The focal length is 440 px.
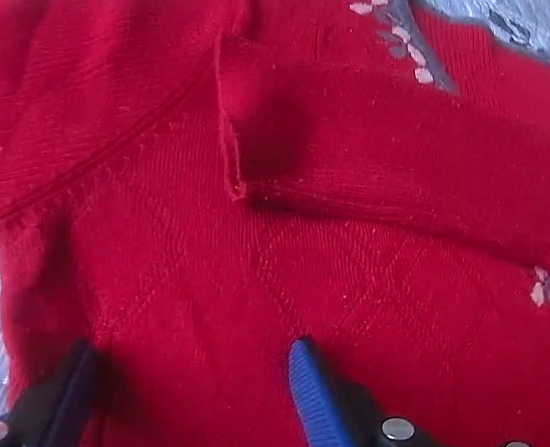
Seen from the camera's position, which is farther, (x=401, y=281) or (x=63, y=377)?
(x=401, y=281)

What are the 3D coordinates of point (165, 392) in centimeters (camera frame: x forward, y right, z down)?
(10.9, -2.8, 4.5)

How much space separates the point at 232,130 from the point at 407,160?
7.0 centimetres

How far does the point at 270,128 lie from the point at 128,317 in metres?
0.084

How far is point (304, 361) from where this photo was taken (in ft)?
0.353

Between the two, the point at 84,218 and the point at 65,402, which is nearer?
the point at 65,402

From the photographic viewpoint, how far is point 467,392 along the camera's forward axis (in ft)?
0.427

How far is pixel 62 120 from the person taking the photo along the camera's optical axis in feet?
0.461

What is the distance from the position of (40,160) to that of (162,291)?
62 mm

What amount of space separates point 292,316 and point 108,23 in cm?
14.4

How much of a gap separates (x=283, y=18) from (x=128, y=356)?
17.1cm

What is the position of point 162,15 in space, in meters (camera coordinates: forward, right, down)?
(0.179, -0.047, -0.095)

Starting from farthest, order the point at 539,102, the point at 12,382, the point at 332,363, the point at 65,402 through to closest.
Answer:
the point at 539,102 → the point at 332,363 → the point at 12,382 → the point at 65,402

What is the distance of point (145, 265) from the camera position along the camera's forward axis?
12.5 cm

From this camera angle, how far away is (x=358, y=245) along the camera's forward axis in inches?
5.76

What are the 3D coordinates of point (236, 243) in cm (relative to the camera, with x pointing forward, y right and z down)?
(13.5, -1.2, 0.6)

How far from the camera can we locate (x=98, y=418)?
10.1cm

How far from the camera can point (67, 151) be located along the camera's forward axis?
0.443 ft

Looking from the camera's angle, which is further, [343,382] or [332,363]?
[332,363]

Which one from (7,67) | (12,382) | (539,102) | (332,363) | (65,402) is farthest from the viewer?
(539,102)

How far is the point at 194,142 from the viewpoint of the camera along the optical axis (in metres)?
0.150

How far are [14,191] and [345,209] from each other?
110 millimetres

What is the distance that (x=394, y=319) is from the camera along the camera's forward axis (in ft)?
0.448
